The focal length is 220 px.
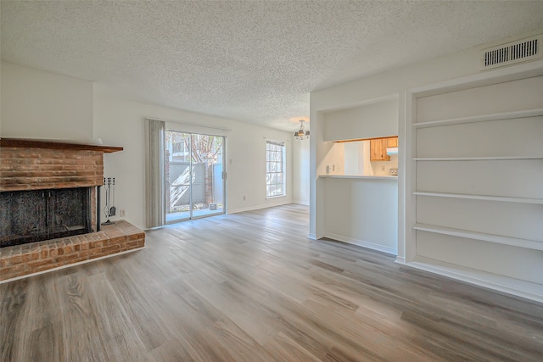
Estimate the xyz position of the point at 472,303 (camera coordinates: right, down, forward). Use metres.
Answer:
(1.86, 1.14, 2.04)

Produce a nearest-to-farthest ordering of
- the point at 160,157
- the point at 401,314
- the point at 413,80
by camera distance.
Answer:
1. the point at 401,314
2. the point at 413,80
3. the point at 160,157

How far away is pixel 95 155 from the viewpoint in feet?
11.3

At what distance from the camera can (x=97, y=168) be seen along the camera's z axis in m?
3.46

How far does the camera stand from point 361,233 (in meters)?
3.58

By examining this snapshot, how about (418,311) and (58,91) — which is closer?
(418,311)

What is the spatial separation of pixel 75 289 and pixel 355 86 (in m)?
4.29

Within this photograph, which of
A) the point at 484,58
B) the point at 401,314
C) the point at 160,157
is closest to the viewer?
the point at 401,314

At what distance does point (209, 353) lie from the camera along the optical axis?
4.86 feet

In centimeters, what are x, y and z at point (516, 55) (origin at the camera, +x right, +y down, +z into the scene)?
(241, -124, 217)

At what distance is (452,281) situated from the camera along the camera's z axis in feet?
8.11

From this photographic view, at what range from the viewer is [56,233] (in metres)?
3.09

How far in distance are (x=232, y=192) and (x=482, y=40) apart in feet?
17.8

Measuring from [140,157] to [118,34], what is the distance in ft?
8.98

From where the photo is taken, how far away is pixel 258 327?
173 centimetres

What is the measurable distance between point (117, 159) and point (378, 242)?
15.9ft

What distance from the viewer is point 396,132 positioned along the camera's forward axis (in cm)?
319

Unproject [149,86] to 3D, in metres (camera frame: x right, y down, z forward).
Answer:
(-1.99, -1.54, 3.59)

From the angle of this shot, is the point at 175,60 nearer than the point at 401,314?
No

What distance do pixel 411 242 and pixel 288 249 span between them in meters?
1.67

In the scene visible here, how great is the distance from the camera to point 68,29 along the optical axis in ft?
7.00

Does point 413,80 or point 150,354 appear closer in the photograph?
point 150,354

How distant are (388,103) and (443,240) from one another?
2000 mm
